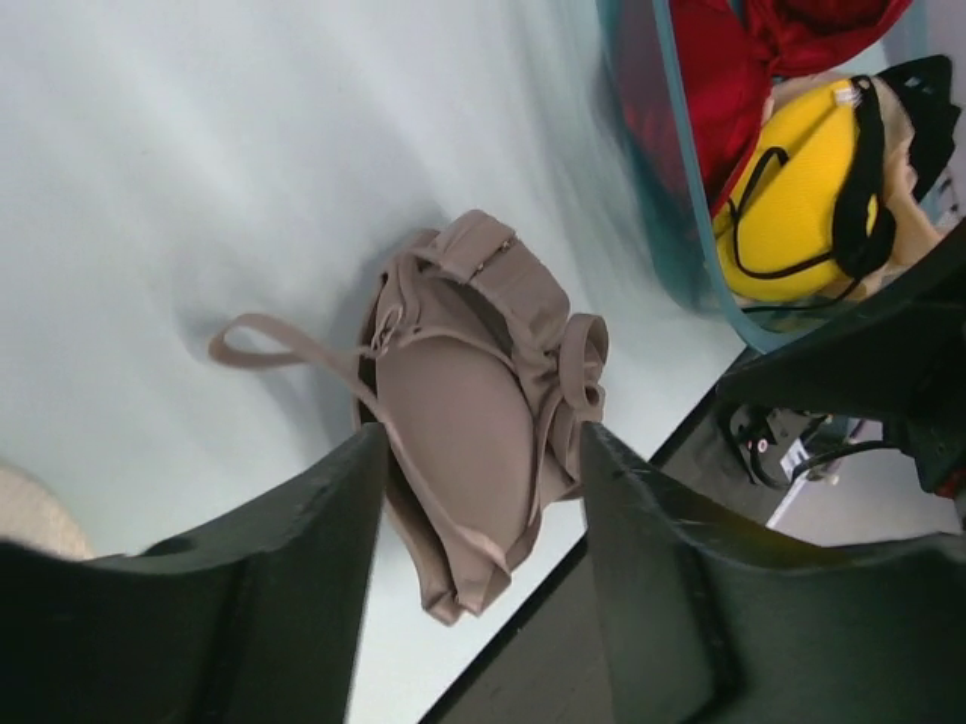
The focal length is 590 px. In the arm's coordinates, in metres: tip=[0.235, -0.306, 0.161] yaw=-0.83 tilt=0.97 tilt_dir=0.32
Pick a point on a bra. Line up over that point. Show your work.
Bra: at (465, 404)
Going straight down, the gripper lands at: (358, 398)
Gap right in the picture: about 0.044 m
Gap up in the picture: about -0.005 m
Picture right, in the arm's axes = (cos(yaw), sin(yaw)) = (cos(-0.83), sin(-0.83)) = (0.675, -0.738)
Picture up, in the arm's axes = (-sin(yaw), cos(yaw)) = (0.738, 0.675)
Move = gap right * picture right + gap up * picture up = 0.044 * (0.675, -0.738) + (-0.005) * (0.738, 0.675) = (0.026, -0.036) m
New position = tip + move = (0.235, -0.306) + (0.026, -0.036) = (0.261, -0.342) m
Length of the move = sqrt(0.026^2 + (-0.036)^2) = 0.044 m
Lined up to begin with (within 0.02 m)? 0.044 >= 0.02, so no
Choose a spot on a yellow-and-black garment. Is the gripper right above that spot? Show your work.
Yellow-and-black garment: at (793, 181)
Going straight down, the gripper lands at: (358, 398)
Gap right in the picture: about 0.246 m
Gap up in the picture: about 0.111 m
Picture right, in the arm's axes = (cos(yaw), sin(yaw)) = (cos(-0.83), sin(-0.83)) = (0.675, -0.738)
Picture up, in the arm's axes = (-sin(yaw), cos(yaw)) = (0.738, 0.675)
Move = gap right * picture right + gap up * picture up = 0.246 * (0.675, -0.738) + 0.111 * (0.738, 0.675) = (0.248, -0.107) m
New position = tip + move = (0.235, -0.306) + (0.248, -0.107) = (0.483, -0.413) m
Length of the move = sqrt(0.248^2 + (-0.107)^2) = 0.270 m
Lined up (within 0.02 m)? 0.270 >= 0.02, so no
